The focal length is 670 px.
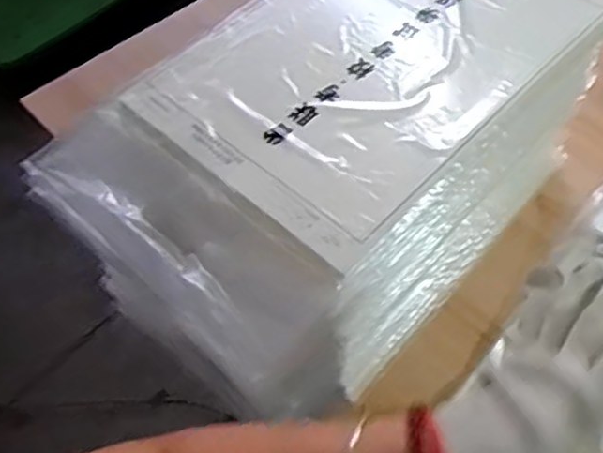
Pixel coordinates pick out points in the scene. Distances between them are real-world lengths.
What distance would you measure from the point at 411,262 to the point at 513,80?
0.182 m

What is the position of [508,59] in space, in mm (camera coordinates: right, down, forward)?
(179, -144, 551)

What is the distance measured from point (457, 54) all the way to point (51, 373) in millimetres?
1392

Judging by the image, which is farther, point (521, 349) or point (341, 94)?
point (341, 94)

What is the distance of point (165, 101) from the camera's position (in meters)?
0.579

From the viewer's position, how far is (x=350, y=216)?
48.8 cm

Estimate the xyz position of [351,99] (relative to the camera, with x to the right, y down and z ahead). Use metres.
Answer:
(0.042, -0.106, 0.553)

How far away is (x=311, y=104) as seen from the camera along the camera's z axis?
0.552 m

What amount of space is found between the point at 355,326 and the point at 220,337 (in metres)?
0.146

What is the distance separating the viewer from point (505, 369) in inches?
15.92

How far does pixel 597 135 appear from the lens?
882mm

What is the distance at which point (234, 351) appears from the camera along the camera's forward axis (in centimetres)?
47.9

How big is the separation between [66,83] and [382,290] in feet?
2.139

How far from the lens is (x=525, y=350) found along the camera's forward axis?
0.409 meters

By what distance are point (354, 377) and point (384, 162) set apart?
9.37 inches

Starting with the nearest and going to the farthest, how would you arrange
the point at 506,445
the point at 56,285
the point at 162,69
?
1. the point at 506,445
2. the point at 162,69
3. the point at 56,285

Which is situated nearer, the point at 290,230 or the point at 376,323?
the point at 290,230

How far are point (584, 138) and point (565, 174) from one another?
0.113 m

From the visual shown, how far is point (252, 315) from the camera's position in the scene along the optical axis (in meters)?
0.482

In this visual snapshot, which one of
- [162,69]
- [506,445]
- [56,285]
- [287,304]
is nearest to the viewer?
[506,445]

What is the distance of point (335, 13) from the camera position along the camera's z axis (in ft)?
2.010

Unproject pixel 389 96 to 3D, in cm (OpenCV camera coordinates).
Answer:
(7.4, -10.9, 54.6)

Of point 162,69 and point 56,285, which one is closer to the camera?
point 162,69
